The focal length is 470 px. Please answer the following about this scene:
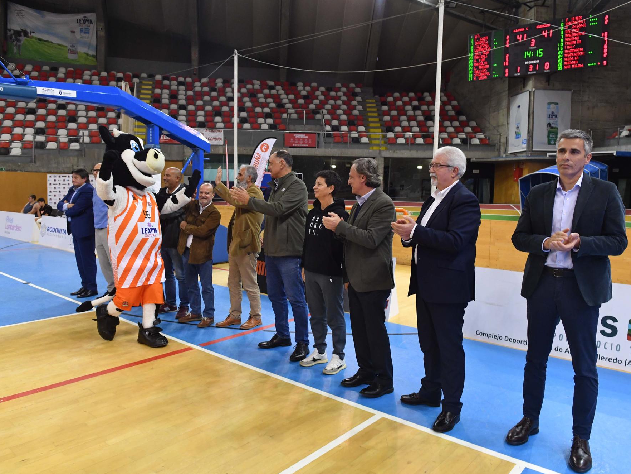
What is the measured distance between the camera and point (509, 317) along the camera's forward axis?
469 centimetres

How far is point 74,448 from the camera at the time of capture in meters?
2.78

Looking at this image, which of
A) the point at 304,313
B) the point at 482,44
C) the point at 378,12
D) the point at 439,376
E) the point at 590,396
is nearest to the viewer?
the point at 590,396

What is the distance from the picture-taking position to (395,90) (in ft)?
79.1

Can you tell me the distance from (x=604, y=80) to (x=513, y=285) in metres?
15.6

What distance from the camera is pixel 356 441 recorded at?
2832 mm

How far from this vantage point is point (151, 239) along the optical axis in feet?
15.0

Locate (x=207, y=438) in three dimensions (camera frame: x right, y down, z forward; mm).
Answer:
(-664, 1238, 2881)

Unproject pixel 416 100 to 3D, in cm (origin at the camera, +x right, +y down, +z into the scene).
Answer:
(498, -669, 2269)

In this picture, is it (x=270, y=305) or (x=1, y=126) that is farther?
(x=1, y=126)

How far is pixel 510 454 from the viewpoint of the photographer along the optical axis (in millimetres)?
2703

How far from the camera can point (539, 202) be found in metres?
2.83

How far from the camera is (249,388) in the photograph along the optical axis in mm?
3627

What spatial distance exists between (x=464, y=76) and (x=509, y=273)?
18877mm

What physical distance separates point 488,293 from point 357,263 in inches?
84.1

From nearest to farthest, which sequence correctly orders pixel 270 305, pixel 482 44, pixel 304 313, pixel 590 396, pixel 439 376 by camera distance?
pixel 590 396
pixel 439 376
pixel 304 313
pixel 270 305
pixel 482 44

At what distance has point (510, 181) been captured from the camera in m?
18.0

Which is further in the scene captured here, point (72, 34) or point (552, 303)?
point (72, 34)

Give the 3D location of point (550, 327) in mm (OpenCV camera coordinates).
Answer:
(1411, 544, 2757)

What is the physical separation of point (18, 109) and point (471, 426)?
22.1 meters

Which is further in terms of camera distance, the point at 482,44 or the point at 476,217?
the point at 482,44

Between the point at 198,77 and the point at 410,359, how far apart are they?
2218cm

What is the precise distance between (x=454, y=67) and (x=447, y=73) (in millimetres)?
842
